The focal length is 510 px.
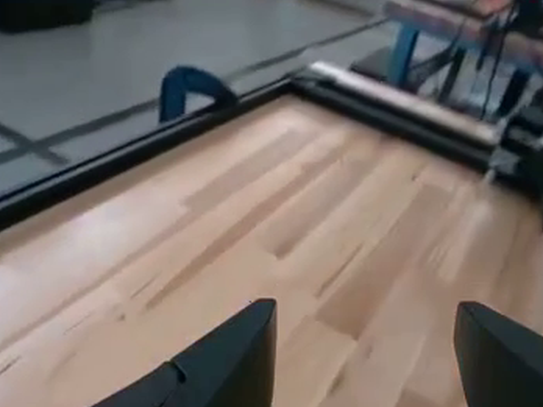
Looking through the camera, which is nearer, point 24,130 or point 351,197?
point 351,197

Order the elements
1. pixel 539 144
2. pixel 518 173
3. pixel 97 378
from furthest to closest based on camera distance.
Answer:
pixel 518 173 → pixel 539 144 → pixel 97 378

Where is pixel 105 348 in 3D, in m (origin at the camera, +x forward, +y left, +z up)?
(0.326, 0.104, -0.092)

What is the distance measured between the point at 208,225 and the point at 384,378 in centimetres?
20.3

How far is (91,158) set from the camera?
0.477 metres

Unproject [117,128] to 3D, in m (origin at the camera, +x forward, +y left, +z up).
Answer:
(2.238, 0.637, 0.310)

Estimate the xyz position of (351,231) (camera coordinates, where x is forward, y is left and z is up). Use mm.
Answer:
(468, -76, -27)

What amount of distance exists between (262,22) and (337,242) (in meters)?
3.627

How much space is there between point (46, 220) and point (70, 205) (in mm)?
27

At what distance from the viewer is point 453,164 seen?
627 millimetres

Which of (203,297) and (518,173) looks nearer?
(203,297)

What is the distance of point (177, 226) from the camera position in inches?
17.30

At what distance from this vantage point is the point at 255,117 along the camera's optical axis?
0.639 m

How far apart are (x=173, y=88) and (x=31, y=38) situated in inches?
102.69

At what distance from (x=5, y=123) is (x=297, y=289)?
6.786ft

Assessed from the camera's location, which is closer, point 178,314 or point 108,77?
point 178,314

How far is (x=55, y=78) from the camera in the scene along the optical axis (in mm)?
2531

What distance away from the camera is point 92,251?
0.399 meters

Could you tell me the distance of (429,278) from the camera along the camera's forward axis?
420mm

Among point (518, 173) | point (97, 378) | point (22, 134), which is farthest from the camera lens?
point (22, 134)

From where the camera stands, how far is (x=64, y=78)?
254.6 cm

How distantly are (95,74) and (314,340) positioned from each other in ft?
8.415

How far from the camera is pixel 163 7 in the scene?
3.689 metres
